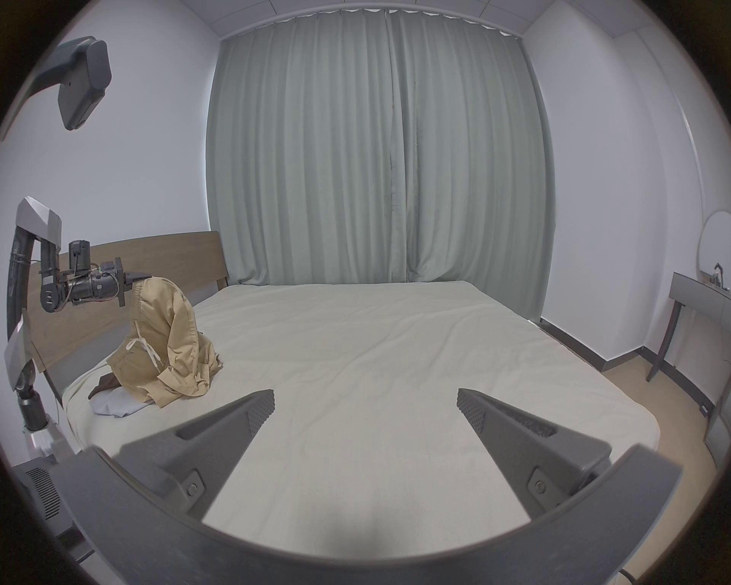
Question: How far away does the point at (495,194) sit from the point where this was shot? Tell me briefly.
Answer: About 1196mm from the camera.

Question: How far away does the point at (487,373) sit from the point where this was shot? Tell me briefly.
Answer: About 475mm from the camera.

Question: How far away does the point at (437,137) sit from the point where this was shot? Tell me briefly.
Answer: About 1111mm from the camera.

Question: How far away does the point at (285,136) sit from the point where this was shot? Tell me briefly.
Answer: About 1131mm from the camera.

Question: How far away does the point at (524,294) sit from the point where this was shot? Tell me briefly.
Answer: About 1391mm from the camera.

